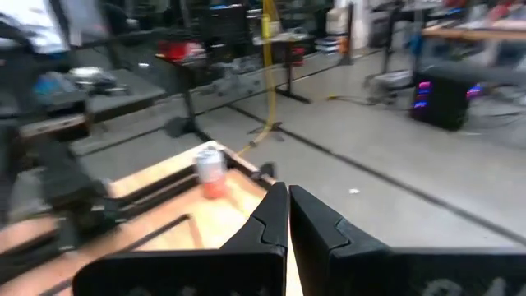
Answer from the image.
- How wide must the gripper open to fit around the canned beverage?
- 0.07 metres
